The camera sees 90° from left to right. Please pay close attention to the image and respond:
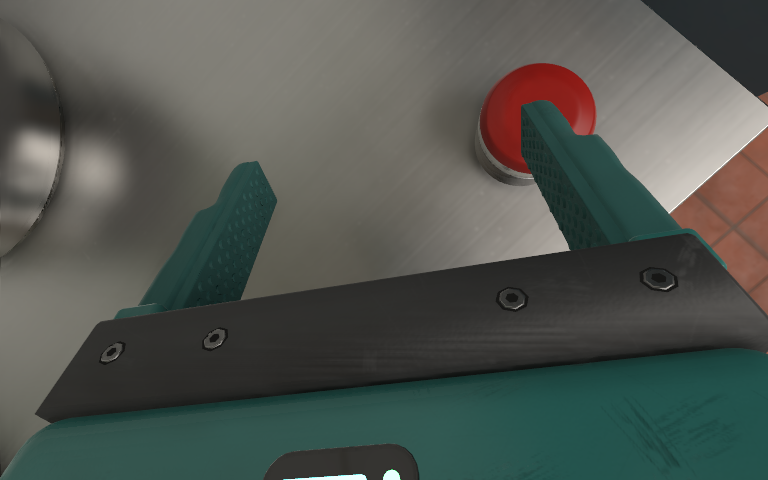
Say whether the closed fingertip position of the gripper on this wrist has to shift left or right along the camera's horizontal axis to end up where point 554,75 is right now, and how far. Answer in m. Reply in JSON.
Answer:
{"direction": "right", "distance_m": 0.090}

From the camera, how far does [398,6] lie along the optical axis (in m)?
0.283

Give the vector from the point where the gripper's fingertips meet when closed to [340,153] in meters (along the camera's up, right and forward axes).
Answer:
(0.033, -0.034, 0.140)

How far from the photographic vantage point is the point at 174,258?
0.367ft

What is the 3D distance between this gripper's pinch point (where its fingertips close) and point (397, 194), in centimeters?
13.3

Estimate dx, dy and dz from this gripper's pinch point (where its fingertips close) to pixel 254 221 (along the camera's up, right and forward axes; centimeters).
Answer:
(-2.5, -4.8, -0.9)

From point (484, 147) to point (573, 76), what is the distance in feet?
0.189

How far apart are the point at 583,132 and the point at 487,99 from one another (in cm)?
5.4

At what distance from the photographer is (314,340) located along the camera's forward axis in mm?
62

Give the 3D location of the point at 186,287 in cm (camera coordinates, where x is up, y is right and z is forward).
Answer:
(-1.2, -5.2, 10.1)

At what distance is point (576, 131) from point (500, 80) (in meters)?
0.050

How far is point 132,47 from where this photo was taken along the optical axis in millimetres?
320

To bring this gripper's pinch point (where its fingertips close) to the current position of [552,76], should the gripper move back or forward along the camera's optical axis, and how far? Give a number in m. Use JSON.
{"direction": "forward", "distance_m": 0.057}

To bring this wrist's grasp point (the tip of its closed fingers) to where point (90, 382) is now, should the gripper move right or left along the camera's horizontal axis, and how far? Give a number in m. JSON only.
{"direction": "left", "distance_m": 0.052}

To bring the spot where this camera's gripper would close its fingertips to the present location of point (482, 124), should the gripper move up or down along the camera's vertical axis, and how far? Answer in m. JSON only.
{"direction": "up", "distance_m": 0.033}

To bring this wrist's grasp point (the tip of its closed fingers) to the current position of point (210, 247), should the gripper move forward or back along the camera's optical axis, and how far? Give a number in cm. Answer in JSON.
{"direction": "back", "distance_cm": 3.7}

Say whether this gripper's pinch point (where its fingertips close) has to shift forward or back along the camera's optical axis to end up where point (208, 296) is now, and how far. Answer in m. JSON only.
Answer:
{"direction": "back", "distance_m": 0.043}

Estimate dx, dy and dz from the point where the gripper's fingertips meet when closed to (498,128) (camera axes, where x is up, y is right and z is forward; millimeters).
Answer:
(29, 61, 63)

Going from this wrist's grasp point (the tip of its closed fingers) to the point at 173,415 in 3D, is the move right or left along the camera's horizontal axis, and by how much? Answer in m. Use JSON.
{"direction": "left", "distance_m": 0.033}

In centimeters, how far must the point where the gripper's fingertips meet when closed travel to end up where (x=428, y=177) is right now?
13.3
